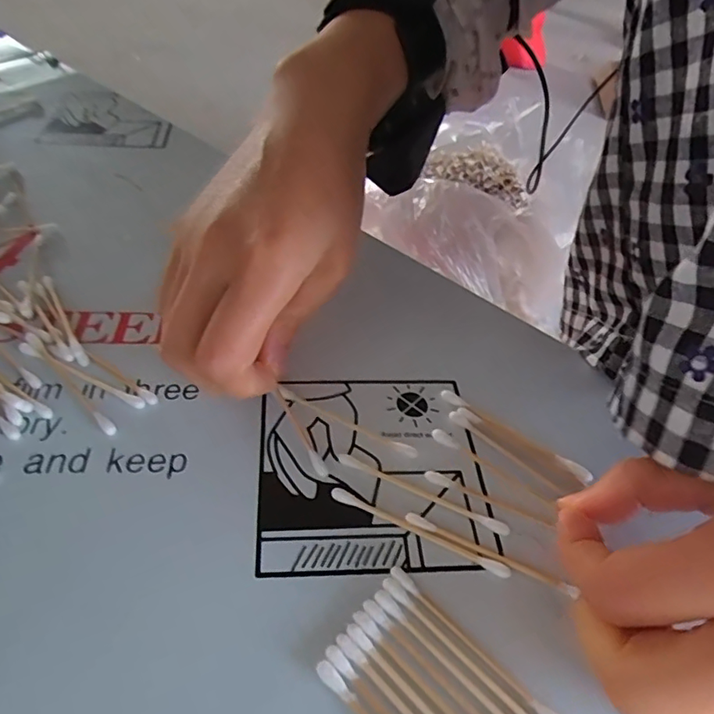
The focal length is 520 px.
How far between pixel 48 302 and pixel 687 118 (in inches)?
11.53

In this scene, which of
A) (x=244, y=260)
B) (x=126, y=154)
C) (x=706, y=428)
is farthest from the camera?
(x=126, y=154)

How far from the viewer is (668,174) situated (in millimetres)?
193

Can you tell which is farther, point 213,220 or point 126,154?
point 126,154

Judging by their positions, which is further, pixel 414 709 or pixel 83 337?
pixel 83 337

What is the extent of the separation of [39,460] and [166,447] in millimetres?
50

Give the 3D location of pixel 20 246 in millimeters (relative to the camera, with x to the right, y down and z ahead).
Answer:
(-195, -64, 300)

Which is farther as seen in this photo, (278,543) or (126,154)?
(126,154)

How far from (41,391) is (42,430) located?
2.1 cm

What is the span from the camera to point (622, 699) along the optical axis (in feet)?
0.457

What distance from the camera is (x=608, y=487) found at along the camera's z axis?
184mm

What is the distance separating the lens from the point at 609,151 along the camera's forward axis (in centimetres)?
22.2

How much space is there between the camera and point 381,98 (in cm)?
24.1

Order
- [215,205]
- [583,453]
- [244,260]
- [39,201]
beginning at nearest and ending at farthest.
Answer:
[244,260]
[215,205]
[583,453]
[39,201]

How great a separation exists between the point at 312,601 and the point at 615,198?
0.207 metres

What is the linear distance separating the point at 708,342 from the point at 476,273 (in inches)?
21.41

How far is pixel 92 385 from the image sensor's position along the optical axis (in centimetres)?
23.4

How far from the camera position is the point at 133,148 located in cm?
39.2

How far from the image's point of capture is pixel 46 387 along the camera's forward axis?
0.234m

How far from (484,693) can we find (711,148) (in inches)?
7.57

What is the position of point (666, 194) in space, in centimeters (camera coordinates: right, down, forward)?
(11.7, -6.1, 19.6)

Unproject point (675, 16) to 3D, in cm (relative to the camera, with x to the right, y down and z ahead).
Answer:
(10.8, -11.5, 17.6)

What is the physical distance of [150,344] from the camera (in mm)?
256
